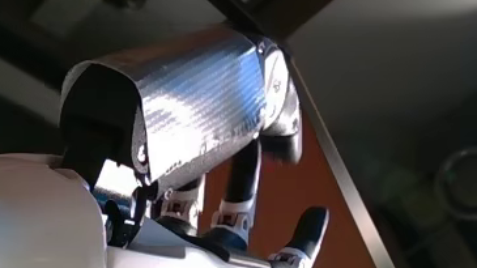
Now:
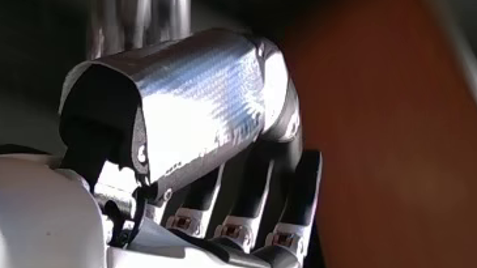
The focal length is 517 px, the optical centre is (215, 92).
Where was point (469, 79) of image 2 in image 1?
[336, 156]
